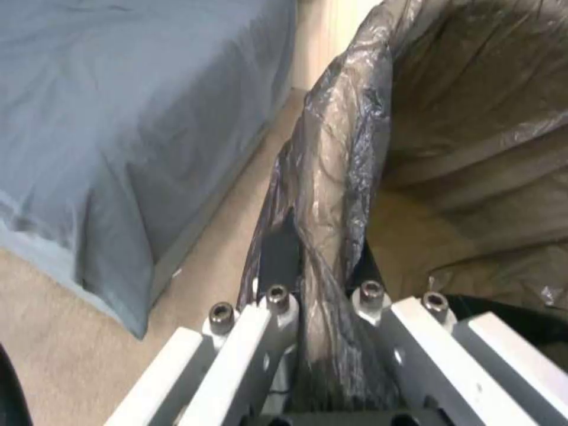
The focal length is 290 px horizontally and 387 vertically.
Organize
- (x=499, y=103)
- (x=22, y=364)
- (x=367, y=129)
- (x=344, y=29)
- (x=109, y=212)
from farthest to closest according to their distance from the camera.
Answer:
(x=344, y=29) → (x=22, y=364) → (x=109, y=212) → (x=499, y=103) → (x=367, y=129)

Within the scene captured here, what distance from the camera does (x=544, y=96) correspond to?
18.7 centimetres

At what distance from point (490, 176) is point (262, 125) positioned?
57.5 cm

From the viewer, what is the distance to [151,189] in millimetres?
449

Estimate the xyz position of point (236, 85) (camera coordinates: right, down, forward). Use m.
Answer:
(-0.097, -0.208, 0.610)

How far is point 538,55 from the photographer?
0.18 m

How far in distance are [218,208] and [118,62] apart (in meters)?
0.33

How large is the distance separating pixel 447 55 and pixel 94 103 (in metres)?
0.47

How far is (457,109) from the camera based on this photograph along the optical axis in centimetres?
20.8

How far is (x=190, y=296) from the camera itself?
62.2 cm

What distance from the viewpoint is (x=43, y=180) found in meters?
0.36

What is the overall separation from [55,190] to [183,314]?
30.5cm

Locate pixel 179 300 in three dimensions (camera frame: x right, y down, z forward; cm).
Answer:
(-21.8, 13.0, 62.0)

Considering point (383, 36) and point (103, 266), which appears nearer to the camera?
point (383, 36)

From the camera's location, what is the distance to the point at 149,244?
0.46 m

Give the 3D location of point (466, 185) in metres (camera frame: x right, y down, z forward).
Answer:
(0.149, -0.020, 0.235)

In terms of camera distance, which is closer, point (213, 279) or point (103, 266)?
point (103, 266)

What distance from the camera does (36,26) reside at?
617 millimetres

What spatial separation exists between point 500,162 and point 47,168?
48.8cm

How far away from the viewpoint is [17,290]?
25.29 inches

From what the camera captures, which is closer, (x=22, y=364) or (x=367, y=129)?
(x=367, y=129)

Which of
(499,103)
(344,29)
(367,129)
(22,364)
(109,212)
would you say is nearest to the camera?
(367,129)

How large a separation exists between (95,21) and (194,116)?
33.6 centimetres
